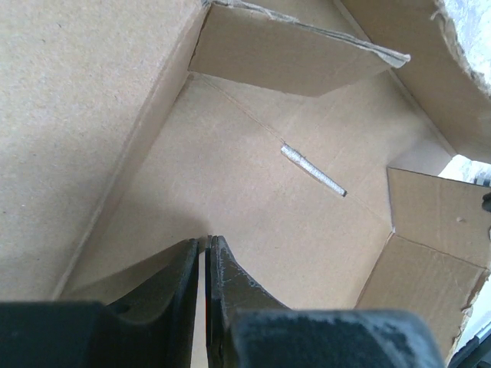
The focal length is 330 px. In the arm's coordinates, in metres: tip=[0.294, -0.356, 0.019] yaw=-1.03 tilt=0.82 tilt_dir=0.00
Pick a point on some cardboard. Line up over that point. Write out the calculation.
Cardboard: at (125, 165)
Going straight down, the gripper lands at: (202, 238)
Gap right in the image: about -0.034 m
Gap up in the image: about 0.034 m
Image right, in the arm's axes = (cos(yaw), sin(yaw)) = (cos(-1.03), sin(-1.03)) = (0.515, -0.857)
Image up, in the arm's axes = (-sin(yaw), cos(yaw)) = (0.857, 0.515)
Move = gap right * image right + gap up * image up = -0.034 * (0.515, -0.857) + 0.034 * (0.857, 0.515) = (0.012, 0.047) m
New position = tip + move = (0.294, -0.356) + (0.012, 0.047) = (0.306, -0.309) m
Distance to move = sqrt(0.012^2 + 0.047^2) = 0.049 m
Lined up to begin with (within 0.02 m)? 0.049 >= 0.02, so no
